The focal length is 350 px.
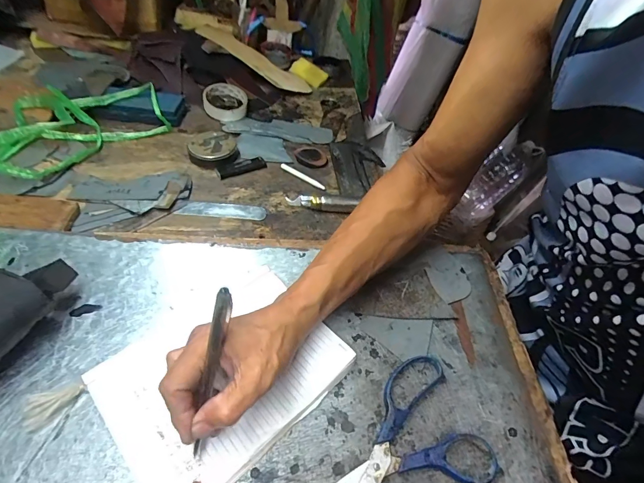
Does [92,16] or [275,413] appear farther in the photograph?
[92,16]

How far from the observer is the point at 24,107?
0.599 meters

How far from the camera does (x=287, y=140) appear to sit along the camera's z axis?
26.27 inches

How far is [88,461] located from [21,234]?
0.277 metres

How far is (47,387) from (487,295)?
1.476 feet

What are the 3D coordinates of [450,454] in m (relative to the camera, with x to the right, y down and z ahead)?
(0.110, 0.183, 0.305)

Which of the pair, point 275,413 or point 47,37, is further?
point 47,37

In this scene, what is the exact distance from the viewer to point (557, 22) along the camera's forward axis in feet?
0.700

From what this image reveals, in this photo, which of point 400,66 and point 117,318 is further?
point 400,66

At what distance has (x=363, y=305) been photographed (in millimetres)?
389

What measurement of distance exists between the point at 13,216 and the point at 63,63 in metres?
0.495

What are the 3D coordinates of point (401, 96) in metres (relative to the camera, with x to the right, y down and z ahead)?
(0.420, -0.765, 1.870)

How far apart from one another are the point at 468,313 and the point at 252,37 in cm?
86.1

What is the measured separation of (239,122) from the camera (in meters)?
0.704

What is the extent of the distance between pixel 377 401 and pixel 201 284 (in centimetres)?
22.2

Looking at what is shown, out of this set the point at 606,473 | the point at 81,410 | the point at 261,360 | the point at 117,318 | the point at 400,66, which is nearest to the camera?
the point at 261,360

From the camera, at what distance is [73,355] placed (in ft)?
1.087

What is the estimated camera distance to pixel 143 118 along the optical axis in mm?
657

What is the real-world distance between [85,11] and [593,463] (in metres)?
1.208

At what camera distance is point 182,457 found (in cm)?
28.1

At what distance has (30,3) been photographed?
2.412ft

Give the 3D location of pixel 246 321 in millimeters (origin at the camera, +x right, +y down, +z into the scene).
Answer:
(-62, 66, 292)

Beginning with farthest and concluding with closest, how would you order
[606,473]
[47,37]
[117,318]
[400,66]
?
[400,66], [47,37], [606,473], [117,318]
